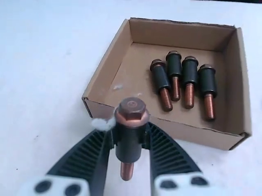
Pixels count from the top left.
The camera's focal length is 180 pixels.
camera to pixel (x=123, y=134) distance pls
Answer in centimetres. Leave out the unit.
11.7
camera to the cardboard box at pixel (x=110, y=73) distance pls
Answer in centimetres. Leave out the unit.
23.9
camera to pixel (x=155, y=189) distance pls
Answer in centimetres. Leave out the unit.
7.5
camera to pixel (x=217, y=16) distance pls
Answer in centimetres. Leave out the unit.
34.1
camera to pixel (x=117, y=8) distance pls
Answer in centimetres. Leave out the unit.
38.7
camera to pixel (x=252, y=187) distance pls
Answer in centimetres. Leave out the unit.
16.7
